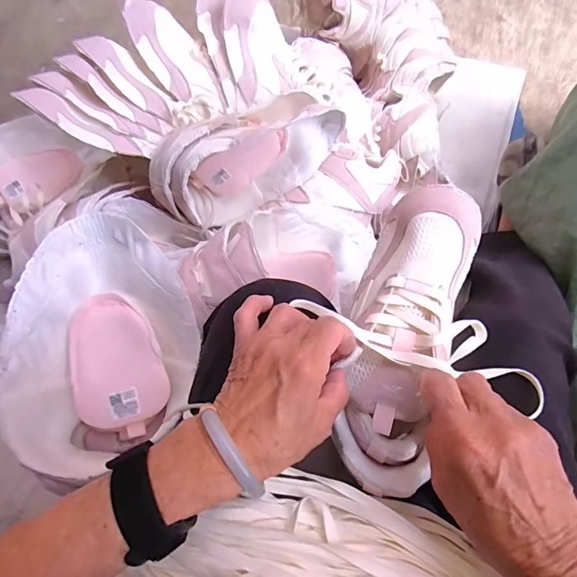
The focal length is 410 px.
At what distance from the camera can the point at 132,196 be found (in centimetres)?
55.8

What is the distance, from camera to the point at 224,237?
442 mm

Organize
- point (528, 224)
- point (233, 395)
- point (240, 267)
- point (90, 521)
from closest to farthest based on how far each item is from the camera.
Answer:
point (90, 521), point (233, 395), point (240, 267), point (528, 224)

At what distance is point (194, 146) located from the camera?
45.8cm

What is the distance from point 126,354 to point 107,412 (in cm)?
5.5

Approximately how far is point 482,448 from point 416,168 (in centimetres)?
52.8

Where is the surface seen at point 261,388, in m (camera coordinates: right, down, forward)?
(-0.016, 0.062, 0.250)

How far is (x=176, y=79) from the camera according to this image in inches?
20.32

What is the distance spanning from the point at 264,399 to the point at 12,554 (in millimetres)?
149

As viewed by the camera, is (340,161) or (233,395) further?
(340,161)

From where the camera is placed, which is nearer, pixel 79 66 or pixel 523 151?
pixel 79 66

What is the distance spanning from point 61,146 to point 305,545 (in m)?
0.647

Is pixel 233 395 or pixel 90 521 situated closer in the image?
pixel 90 521

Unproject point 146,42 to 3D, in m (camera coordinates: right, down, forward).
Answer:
(-0.175, -0.305, 0.502)

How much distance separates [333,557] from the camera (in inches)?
10.90

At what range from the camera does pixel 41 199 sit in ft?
2.072

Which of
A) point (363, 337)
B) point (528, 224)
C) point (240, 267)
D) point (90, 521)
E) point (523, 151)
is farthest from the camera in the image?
point (523, 151)

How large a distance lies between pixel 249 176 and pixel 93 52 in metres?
0.230

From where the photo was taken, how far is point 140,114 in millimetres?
507

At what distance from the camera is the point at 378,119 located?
689mm

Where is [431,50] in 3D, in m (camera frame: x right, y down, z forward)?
(0.251, -0.418, 0.712)

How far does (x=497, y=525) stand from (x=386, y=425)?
107 mm

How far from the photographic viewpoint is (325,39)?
28.53 inches
